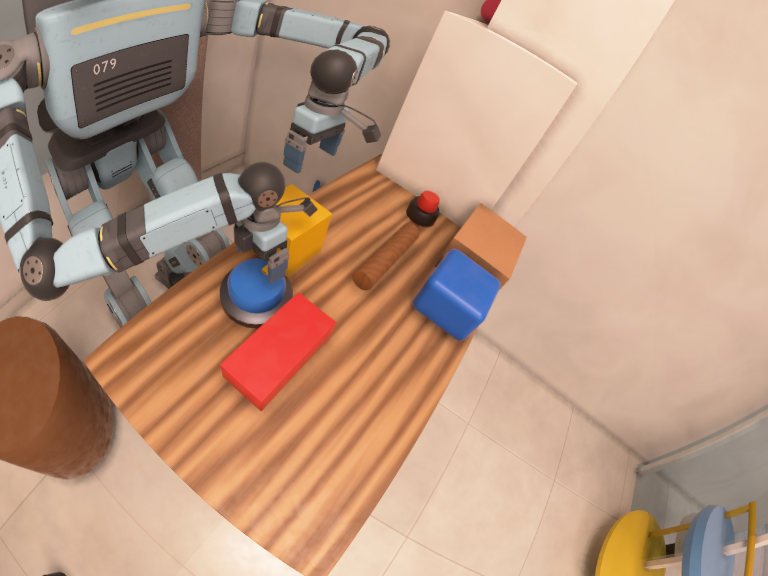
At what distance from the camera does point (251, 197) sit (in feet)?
1.581

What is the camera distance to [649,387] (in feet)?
4.727

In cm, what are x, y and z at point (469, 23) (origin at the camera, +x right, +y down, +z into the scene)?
(22.5, -69.5, 70.5)

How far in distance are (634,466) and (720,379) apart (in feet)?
2.949

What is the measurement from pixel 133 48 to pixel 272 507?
921 mm

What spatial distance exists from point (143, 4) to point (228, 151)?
161.0cm

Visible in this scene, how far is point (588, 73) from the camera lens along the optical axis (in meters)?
0.698

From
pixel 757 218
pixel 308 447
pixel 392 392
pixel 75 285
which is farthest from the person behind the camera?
pixel 75 285

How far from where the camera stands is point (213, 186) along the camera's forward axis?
457mm

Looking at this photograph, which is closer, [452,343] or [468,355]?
[452,343]

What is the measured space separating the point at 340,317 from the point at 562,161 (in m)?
0.782

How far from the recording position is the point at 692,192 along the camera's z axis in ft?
2.929

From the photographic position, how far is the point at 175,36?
52.2cm

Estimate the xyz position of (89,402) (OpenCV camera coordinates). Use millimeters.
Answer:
(-956, 372, 791)

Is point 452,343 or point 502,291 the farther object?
point 502,291

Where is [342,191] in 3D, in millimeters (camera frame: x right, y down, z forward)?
(-126, -292, 1016)

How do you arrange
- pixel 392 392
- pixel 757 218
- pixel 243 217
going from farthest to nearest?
pixel 757 218 > pixel 392 392 > pixel 243 217

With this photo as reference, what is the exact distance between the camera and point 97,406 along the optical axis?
84.8cm

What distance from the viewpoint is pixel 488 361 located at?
5.926ft

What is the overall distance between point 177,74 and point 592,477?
8.272ft

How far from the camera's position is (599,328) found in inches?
57.10

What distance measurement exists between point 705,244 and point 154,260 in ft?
8.173
